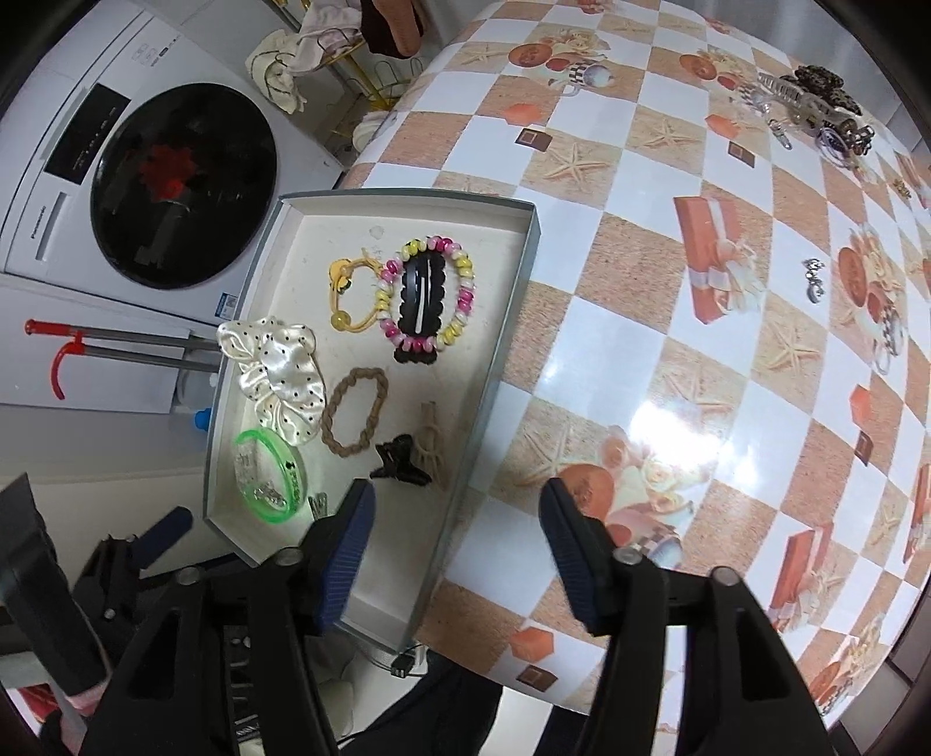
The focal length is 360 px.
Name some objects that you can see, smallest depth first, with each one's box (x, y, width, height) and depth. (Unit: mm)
1. black claw clip: [369, 434, 63, 53]; 211 mm
2. beige hair clip: [414, 402, 35, 88]; 219 mm
3. brown braided hair tie: [321, 368, 68, 90]; 230 mm
4. yellow hair tie: [329, 248, 53, 85]; 236 mm
5. green round container: [234, 428, 73, 96]; 261 mm
6. gray shallow box: [204, 189, 336, 461]; 267 mm

